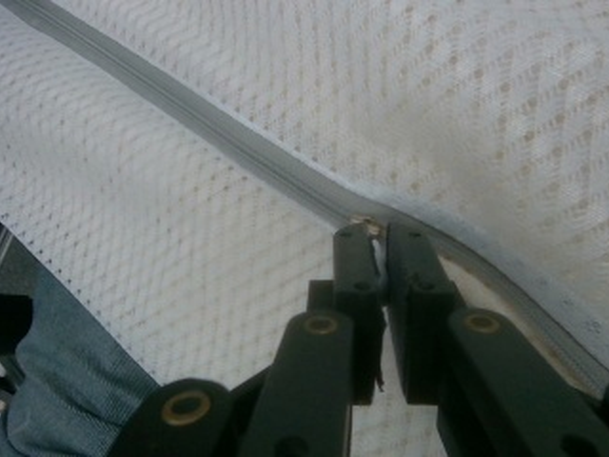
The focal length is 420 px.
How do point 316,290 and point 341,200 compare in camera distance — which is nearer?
point 316,290

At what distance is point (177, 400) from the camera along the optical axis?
0.058m

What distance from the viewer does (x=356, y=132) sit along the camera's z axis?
147mm

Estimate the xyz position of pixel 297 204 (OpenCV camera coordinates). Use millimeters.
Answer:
(-2, -9, 160)

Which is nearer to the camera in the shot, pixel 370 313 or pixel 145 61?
pixel 370 313

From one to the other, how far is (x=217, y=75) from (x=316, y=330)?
145 millimetres

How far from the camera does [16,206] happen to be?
0.702 ft

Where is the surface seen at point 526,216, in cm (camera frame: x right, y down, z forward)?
(6.0, -0.3, 10.7)

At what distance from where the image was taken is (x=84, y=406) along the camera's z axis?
9.38 inches

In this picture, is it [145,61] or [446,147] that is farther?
[145,61]

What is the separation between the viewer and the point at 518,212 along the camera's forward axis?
0.349ft

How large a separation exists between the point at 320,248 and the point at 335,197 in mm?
20

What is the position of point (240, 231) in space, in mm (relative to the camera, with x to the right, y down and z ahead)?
(-25, 1, 168)

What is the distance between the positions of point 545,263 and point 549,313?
0.044ft

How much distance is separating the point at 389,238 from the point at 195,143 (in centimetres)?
10.8

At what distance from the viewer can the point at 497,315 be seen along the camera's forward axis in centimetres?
7.0

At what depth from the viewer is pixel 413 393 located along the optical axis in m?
0.077

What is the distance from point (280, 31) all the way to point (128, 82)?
3.27 inches

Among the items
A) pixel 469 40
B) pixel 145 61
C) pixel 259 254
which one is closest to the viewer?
pixel 469 40

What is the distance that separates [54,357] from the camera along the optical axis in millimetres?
246

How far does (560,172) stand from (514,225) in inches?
1.09

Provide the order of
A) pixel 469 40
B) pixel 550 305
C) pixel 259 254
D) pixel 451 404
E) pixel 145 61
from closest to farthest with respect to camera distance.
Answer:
pixel 451 404
pixel 550 305
pixel 469 40
pixel 259 254
pixel 145 61

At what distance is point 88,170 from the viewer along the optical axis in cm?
20.0
